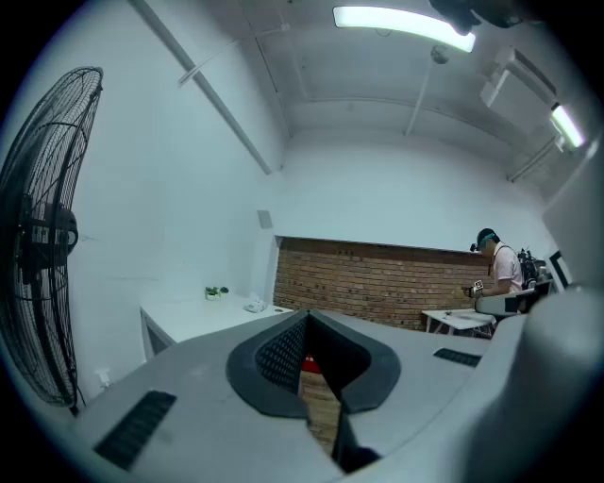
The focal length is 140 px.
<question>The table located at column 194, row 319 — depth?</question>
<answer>Around 55.0 centimeters</answer>
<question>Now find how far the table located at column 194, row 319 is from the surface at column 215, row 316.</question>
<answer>Around 12.1 centimeters</answer>
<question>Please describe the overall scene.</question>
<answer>The photo shows an indoor room with white walls and a section of brick, viewed through a wide-angle lens with a gripper in the foreground. A large black fan is on the left, and a white table with a small green plant is nearby. On the right, a person wearing a dark cap and a light-coloured top stands near another white table.</answer>
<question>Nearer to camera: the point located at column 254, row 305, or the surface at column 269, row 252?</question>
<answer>The point located at column 254, row 305</answer>
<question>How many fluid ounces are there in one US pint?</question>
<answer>16 US fluid ounces</answer>
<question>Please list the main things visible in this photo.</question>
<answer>Fan, white tables, small plant, brick wall section, person, ceiling lights, gripper</answer>
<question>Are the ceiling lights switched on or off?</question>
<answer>Switched on</answer>
